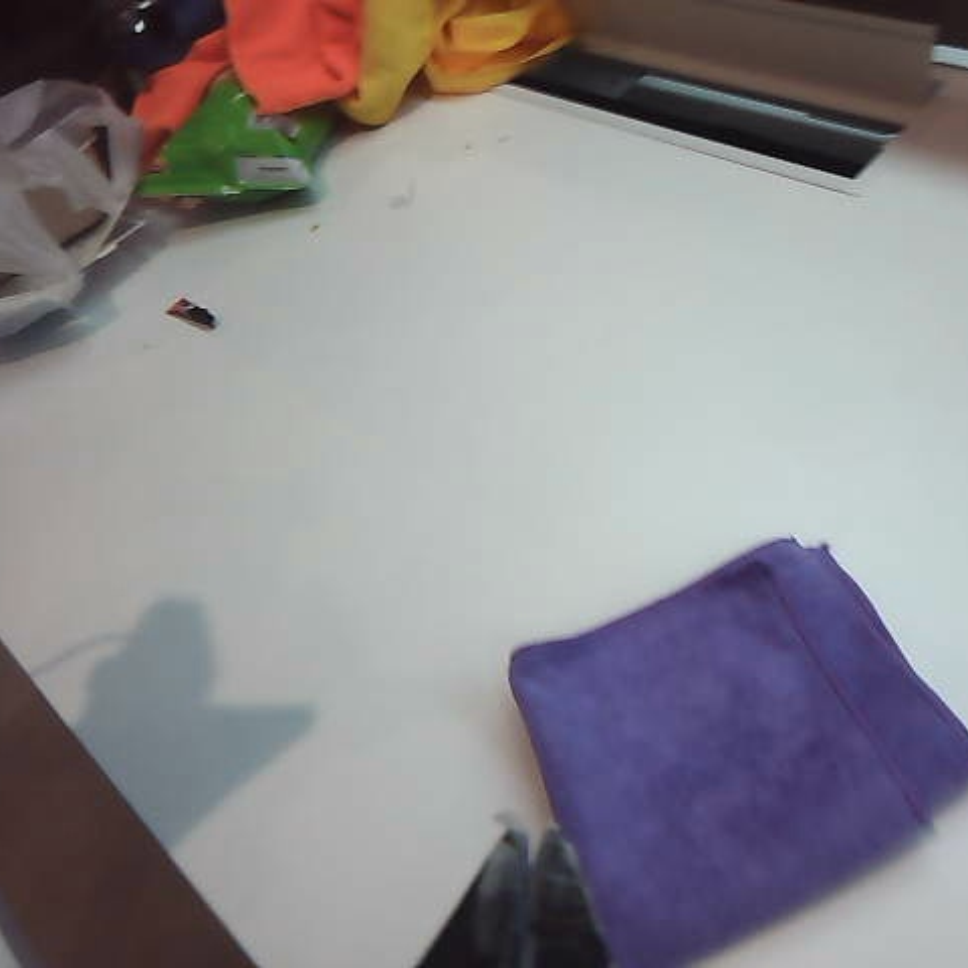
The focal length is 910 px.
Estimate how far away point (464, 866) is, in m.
0.40
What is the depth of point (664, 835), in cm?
36.7
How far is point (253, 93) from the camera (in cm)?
75.0
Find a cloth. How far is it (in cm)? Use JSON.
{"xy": [745, 737], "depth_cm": 39.1}
